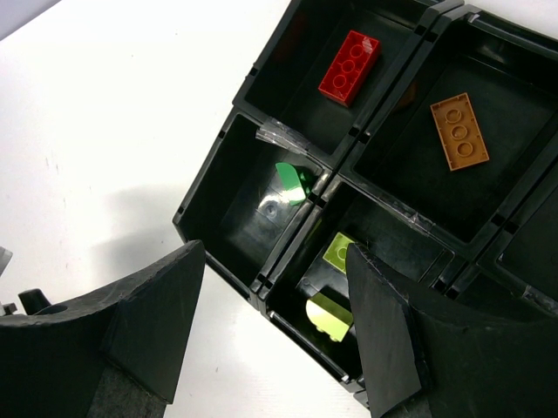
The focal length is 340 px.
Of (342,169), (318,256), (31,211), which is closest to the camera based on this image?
(342,169)

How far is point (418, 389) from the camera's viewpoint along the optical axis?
6.6 centimetres

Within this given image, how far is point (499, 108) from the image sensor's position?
30.1 centimetres

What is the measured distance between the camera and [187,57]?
44.2 cm

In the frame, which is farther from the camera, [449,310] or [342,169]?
[342,169]

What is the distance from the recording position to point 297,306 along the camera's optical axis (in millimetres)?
368

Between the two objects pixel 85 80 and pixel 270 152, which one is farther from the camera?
pixel 85 80

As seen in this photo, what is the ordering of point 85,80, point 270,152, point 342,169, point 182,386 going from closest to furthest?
1. point 342,169
2. point 270,152
3. point 182,386
4. point 85,80

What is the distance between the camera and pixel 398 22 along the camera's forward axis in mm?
334

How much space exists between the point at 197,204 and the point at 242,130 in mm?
90

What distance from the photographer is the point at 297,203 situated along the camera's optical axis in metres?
0.35

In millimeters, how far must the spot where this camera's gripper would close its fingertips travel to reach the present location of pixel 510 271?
181

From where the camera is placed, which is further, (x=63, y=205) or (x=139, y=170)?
(x=63, y=205)

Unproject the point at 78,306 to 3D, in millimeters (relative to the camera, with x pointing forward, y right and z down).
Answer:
(78, -48, 23)

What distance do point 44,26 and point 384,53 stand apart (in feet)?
1.86

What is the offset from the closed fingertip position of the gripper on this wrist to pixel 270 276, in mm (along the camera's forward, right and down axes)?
(158, -8, 44)

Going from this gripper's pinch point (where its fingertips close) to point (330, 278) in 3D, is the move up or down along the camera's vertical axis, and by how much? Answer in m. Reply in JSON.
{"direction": "down", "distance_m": 0.056}

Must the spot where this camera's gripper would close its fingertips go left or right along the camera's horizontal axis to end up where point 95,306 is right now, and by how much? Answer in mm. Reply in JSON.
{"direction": "left", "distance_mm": 39}

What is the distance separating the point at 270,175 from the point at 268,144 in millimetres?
35

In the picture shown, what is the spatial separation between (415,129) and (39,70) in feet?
2.00

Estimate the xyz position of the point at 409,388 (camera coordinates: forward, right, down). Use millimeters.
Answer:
(72, 26, 38)

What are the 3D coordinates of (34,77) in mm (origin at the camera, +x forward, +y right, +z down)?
(573, -426, -220)

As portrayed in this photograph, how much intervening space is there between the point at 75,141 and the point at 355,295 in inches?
21.84

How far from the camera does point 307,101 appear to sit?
371mm

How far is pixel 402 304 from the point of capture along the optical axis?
0.264 ft

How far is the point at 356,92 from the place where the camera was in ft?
1.11

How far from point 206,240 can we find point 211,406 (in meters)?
0.22
